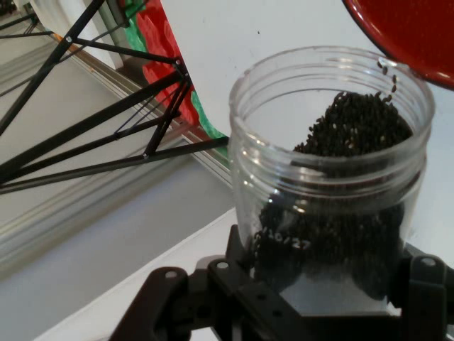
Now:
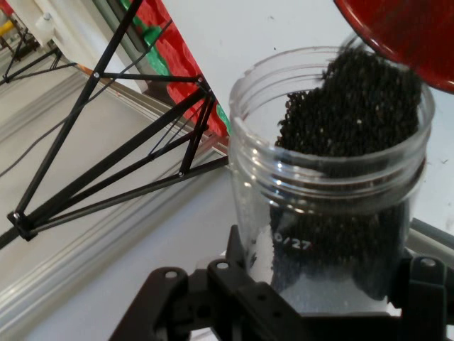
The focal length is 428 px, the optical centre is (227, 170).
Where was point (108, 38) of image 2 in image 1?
[87, 4]
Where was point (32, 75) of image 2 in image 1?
[5, 38]
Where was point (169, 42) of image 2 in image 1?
[150, 19]
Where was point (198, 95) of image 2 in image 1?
[174, 78]
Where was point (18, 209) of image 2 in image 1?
out of view
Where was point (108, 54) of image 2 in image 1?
[85, 20]
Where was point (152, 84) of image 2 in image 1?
[127, 63]
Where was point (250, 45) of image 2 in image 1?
[234, 27]
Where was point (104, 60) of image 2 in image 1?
[79, 25]
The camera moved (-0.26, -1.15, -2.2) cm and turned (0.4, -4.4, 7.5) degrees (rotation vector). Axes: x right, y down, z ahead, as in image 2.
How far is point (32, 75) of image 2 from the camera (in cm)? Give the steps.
Match in image 1: (5, 38)
Lens distortion: small
With the camera's turn undone = (5, 38) rotated by (-0.4, 4.4, -7.5) degrees = (31, 73)
Disparity in y = 73 − 75 = -2 px, too small to triangulate
Estimated depth ≈ 295.2 cm
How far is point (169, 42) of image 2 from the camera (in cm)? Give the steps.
Match in image 1: (150, 19)
Lens distortion: small
With the camera's turn undone = (150, 19) rotated by (-0.4, 4.4, -7.5) degrees = (165, 33)
Disparity in y = 33 − 42 = -9 px, too small to triangulate
Estimated depth ≈ 90.4 cm
